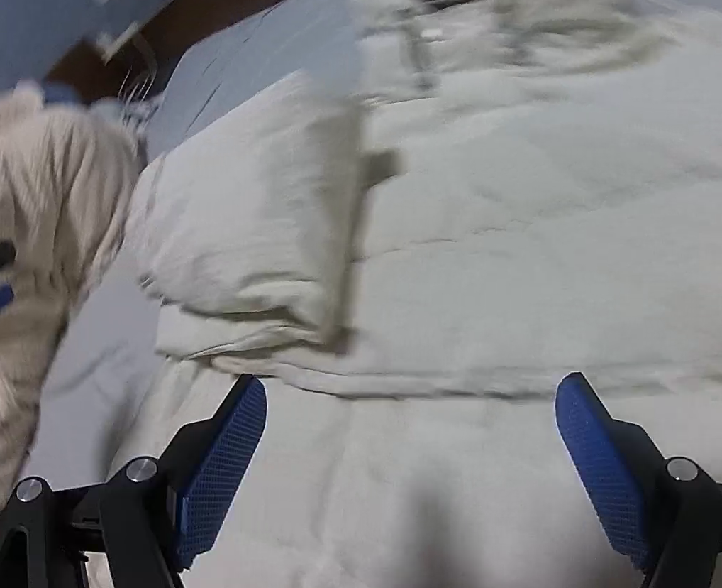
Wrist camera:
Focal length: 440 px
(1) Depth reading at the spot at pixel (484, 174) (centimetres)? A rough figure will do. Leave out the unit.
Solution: 25
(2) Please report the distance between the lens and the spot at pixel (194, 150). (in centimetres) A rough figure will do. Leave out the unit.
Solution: 28
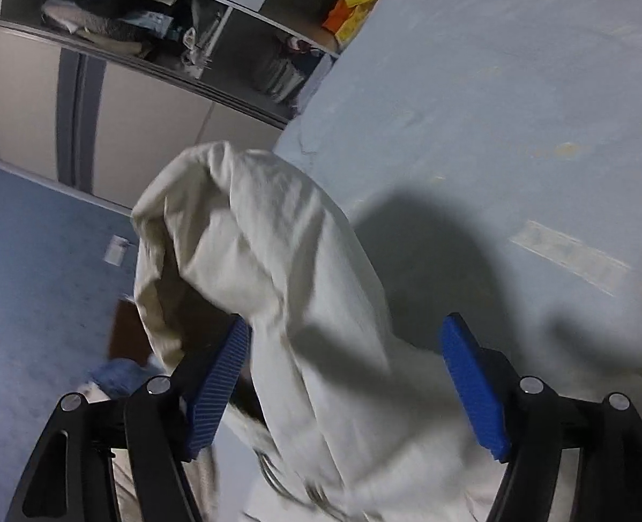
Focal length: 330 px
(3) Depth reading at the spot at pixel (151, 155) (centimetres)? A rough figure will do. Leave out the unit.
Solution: 130
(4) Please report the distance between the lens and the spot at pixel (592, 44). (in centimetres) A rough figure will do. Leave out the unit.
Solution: 13
